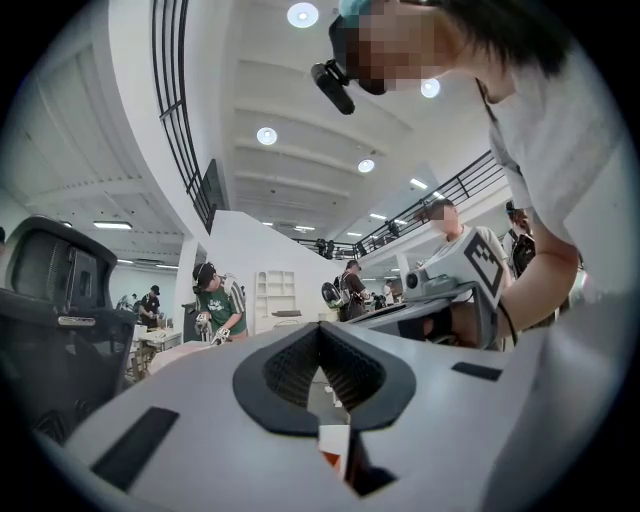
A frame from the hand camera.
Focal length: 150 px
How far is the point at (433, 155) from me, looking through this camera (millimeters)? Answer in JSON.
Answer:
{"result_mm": 3399}
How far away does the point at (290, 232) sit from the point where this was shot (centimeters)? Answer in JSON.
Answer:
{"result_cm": 653.2}
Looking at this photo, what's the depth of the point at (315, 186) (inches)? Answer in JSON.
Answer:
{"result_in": 208.2}
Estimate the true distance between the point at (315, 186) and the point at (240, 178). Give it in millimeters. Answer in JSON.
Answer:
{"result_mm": 2681}
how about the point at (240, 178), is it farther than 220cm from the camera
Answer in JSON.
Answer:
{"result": true}
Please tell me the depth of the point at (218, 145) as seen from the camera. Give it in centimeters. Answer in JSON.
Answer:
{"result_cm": 299.2}
